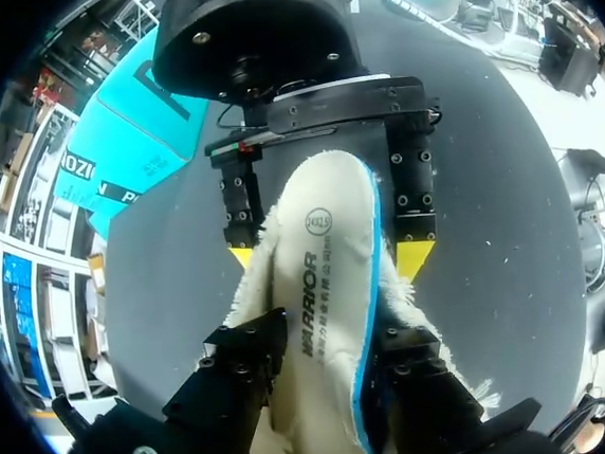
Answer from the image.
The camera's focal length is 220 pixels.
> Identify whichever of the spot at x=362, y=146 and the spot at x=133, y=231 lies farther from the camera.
The spot at x=133, y=231 is the more distant one.
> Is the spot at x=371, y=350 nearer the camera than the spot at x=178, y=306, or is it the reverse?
Closer: the spot at x=371, y=350
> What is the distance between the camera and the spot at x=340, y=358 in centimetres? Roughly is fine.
Estimated at 8 cm.
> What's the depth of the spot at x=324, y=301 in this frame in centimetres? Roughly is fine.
The spot at x=324, y=301 sits about 9 cm away.
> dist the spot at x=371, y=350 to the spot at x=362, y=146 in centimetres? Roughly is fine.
Estimated: 14 cm.
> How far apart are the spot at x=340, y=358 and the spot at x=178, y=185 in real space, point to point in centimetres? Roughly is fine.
Straight line: 26 cm.
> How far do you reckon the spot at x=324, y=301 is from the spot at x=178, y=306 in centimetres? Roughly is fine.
Approximately 18 cm.
